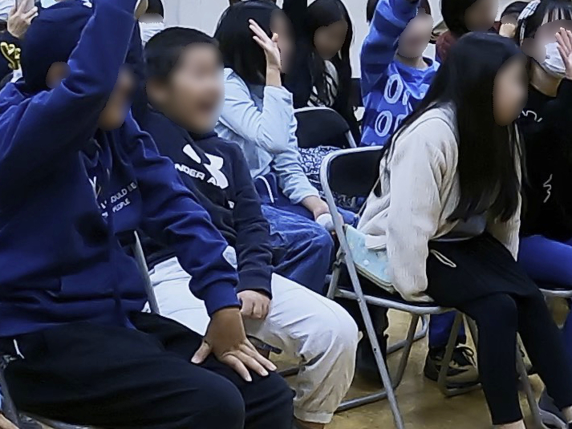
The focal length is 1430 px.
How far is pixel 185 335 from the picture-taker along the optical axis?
9.89 ft

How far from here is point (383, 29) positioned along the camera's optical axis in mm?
4941

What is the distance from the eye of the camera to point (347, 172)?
13.6 ft

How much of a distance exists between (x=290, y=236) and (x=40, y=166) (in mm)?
1414

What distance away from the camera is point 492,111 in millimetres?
3701

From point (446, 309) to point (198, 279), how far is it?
3.16 ft

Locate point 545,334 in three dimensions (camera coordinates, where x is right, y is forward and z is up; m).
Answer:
(0.67, 3.77, -0.31)

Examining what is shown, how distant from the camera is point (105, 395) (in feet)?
8.90

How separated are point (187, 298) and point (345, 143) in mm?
1564

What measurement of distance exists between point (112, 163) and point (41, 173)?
27 cm

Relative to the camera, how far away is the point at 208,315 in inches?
125

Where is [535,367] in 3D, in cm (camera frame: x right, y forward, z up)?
(67, 387, -41)

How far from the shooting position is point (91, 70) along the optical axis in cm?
261

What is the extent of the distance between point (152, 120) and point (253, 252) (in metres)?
0.40

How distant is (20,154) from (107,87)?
21cm

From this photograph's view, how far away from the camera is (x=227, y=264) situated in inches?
120

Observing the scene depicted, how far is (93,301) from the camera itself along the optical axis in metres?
2.85

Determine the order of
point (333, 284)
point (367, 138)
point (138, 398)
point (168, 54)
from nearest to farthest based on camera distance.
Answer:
point (138, 398) → point (168, 54) → point (333, 284) → point (367, 138)

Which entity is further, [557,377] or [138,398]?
[557,377]

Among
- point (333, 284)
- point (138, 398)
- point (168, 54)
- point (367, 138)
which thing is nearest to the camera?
point (138, 398)

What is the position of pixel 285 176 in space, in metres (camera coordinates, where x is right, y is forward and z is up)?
(0.00, 4.26, 0.11)

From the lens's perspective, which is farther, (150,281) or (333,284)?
(333,284)

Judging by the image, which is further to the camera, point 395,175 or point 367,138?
point 367,138
